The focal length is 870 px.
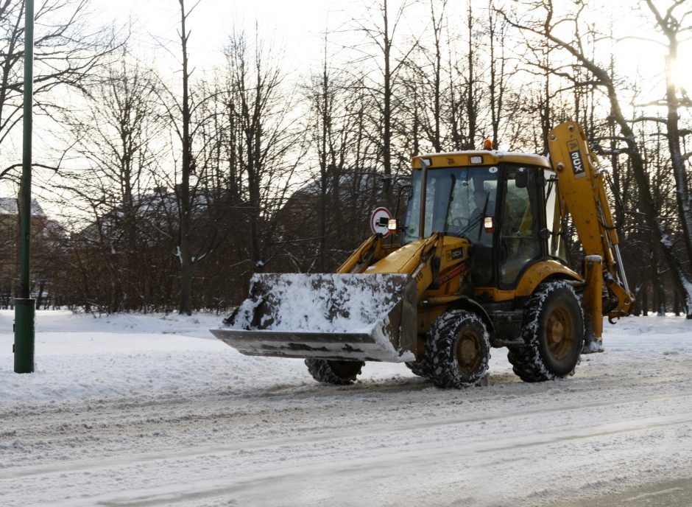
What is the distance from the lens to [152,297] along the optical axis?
29.1m

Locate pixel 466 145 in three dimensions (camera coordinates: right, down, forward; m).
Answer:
(3.54, -3.18, 25.73)

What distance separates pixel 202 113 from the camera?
27.9 meters

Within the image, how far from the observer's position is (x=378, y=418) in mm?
7988

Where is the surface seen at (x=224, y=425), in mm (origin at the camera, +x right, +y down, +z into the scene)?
(-1059, 1504, 7645)

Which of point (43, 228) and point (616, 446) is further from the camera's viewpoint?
point (43, 228)

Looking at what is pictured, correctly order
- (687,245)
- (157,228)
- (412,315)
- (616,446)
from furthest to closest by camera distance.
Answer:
(157,228) > (687,245) > (412,315) > (616,446)

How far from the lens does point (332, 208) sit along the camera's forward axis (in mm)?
28844

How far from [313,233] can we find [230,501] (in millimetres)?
25318

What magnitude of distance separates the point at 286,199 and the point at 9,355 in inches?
682

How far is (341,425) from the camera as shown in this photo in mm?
7645

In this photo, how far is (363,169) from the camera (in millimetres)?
28703

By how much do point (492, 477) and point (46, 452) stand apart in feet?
10.8

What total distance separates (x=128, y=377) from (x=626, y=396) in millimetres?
5788

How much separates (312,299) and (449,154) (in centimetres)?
260

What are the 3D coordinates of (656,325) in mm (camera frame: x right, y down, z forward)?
(7851, 1816, 22109)

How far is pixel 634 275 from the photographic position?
4494cm

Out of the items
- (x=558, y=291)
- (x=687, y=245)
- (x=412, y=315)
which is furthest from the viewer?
(x=687, y=245)

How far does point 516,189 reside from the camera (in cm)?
1098

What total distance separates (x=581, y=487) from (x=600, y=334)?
7033mm

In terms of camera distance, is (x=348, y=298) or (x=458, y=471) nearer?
(x=458, y=471)

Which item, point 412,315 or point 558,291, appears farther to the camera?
point 558,291

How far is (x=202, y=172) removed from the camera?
28172mm
